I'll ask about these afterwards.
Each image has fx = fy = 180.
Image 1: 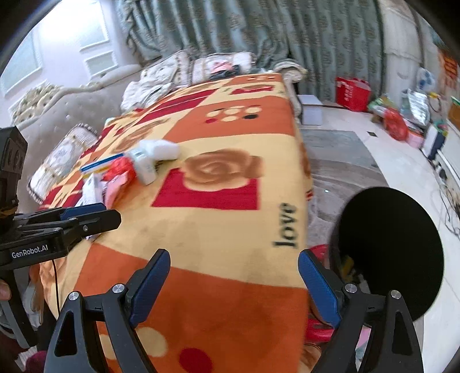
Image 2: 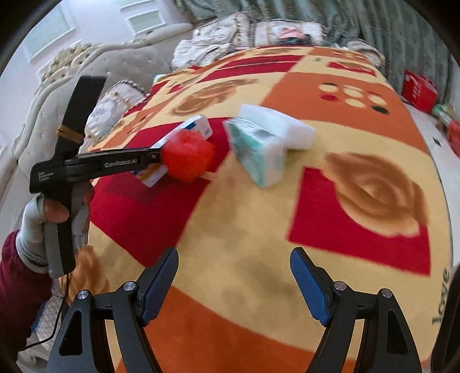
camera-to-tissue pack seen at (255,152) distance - 147 mm
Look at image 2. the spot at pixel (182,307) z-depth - 136 mm
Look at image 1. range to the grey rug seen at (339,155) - 954 mm
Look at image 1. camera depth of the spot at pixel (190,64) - 1418 mm
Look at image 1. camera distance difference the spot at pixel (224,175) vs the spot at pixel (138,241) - 47 mm
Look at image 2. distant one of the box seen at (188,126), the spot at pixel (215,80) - the spot at pixel (215,80)
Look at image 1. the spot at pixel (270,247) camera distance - 170 mm
